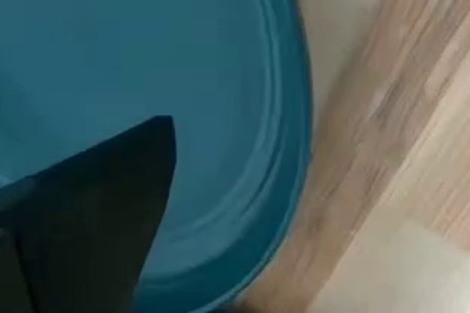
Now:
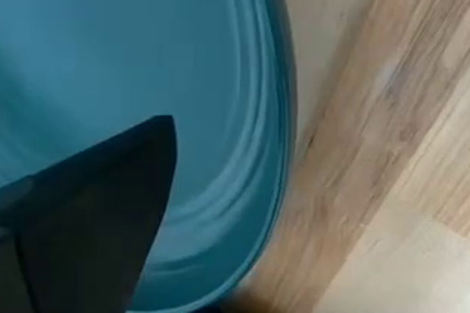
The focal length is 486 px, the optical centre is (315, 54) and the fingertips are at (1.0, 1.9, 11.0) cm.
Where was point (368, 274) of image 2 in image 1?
[357, 275]
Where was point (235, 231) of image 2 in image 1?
[245, 239]
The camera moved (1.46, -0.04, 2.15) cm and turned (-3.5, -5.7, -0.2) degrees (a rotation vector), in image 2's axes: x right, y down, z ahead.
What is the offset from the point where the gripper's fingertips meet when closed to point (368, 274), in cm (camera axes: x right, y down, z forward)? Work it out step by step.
In image 1: (357, 275)
Lens distortion: small
Without the rotation = (357, 275) rotated by (3.5, 5.7, 0.2) degrees = (404, 243)
Disparity in x = 404 - 368 = 36 px
Pixels from centre = 404 - 315 = 89 px
Depth = (focal length * move right - pixels from centre * move ahead) / disparity = (486 * 1.46 - 89 * 2.15) / 36 = (709.56 - 191.35) / 36 = 518.21 / 36 = 14.4 cm
Right of the camera = (x - centre x) * depth / focal length = (368 - 315) * 14.4 / 486 = 1.6 cm
Down from the camera = (y - centre y) * depth / focal length = (274 - 54) * 14.4 / 486 = 6.5 cm
From the fingertips = (right, down, depth) - fingertips = (1.6, 6.5, 14.4) - (1.0, 1.9, 11.0) = (0.6, 4.6, 3.4) cm
Between the fingers? no
